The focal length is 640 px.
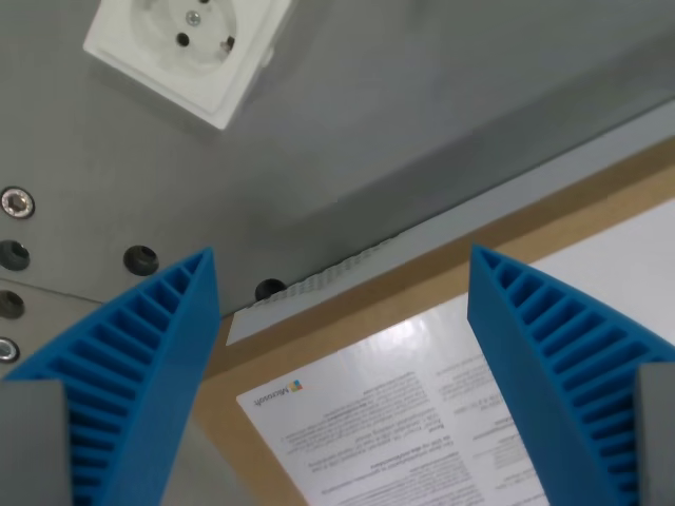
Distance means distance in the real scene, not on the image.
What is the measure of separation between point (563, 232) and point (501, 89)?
3.08 inches

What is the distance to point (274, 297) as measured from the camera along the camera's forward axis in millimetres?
337

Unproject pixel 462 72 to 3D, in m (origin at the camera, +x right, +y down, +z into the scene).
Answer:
(0.056, -0.087, 0.296)

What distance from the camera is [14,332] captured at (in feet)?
1.158

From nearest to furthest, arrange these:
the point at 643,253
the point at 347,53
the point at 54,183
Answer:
the point at 643,253, the point at 347,53, the point at 54,183

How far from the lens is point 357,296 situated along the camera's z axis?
0.293m

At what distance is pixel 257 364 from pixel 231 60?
0.434 ft

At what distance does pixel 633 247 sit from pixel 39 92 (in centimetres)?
27.3

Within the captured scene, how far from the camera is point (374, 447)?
30.9 centimetres

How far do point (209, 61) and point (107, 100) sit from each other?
7.0cm

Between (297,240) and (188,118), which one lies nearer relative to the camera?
(188,118)

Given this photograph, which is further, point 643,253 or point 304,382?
point 304,382

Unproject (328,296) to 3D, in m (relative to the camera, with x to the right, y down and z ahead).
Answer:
(-0.006, 0.018, 0.306)

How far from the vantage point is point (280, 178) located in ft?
1.040

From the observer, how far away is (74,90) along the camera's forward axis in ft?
0.978

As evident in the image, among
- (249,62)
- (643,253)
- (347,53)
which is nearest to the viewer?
(249,62)

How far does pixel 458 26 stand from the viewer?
288 millimetres

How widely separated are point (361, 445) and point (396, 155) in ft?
0.466

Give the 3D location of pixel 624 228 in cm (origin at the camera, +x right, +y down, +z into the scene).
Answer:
(11.7, -1.3, 26.5)

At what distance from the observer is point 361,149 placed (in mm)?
311

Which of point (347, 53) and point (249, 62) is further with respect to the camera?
point (347, 53)

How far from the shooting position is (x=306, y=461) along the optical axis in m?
0.312

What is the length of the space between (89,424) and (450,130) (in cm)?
24.4
